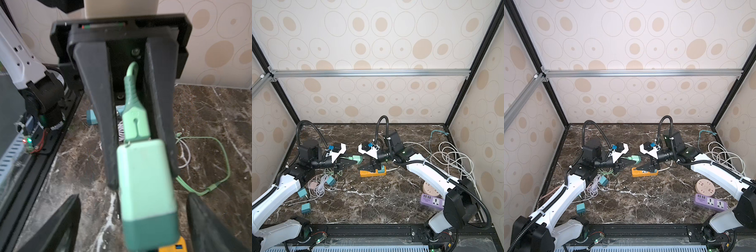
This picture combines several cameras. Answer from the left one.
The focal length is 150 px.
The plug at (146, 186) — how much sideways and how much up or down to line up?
right 0.01 meters / up 0.03 meters

